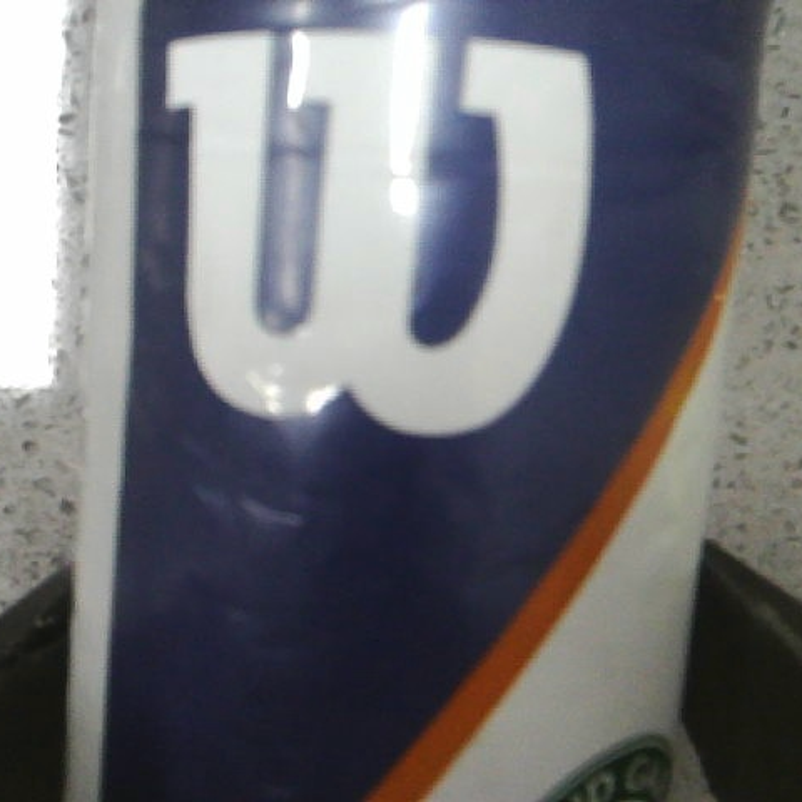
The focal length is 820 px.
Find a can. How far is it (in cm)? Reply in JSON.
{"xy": [415, 243], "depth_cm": 6.6}
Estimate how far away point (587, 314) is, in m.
0.071
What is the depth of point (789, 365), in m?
0.152
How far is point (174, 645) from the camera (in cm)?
7.1
